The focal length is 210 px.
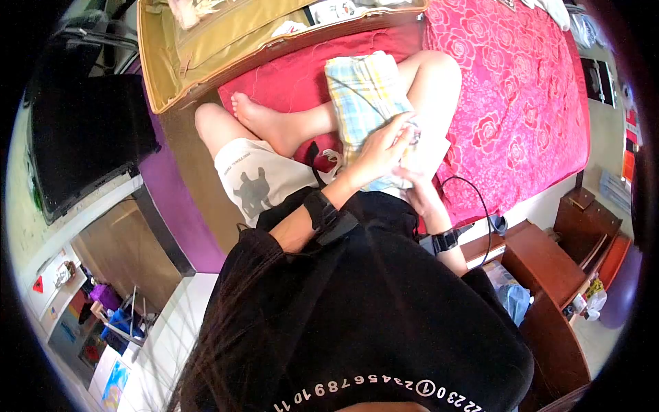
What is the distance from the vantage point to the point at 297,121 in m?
0.460

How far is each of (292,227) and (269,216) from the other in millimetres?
145

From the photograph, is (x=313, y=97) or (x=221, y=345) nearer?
(x=221, y=345)

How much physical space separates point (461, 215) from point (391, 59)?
0.489 m

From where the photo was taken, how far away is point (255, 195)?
451mm

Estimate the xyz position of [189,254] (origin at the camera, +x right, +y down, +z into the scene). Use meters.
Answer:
(-0.945, 0.380, 1.194)

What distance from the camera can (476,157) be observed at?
440 millimetres

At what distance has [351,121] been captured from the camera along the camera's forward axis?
360 millimetres

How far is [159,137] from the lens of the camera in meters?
0.868

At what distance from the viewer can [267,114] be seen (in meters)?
0.451

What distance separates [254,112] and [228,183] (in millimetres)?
181

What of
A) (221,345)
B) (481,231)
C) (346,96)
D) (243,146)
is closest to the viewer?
(221,345)

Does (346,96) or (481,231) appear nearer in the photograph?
(346,96)

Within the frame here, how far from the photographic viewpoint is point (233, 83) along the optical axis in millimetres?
455

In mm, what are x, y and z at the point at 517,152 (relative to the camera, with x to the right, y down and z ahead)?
(548, -135, 406)

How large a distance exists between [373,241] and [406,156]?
6.54 inches

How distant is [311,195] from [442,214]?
28.4 centimetres

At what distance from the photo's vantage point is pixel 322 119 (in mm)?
462

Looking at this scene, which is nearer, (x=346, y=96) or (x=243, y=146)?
(x=346, y=96)

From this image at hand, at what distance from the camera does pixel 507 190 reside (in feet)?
1.459

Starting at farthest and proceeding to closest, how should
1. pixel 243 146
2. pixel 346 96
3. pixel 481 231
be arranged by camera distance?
pixel 481 231
pixel 243 146
pixel 346 96

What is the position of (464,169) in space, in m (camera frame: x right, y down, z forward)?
(0.363, -0.078, 0.467)

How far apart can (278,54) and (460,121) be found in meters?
0.485
